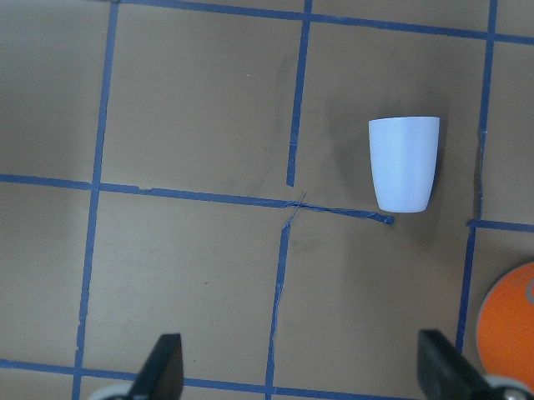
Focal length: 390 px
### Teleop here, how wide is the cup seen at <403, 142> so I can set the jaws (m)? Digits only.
0.070

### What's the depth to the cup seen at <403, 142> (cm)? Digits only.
42.8

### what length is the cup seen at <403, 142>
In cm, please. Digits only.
10.7

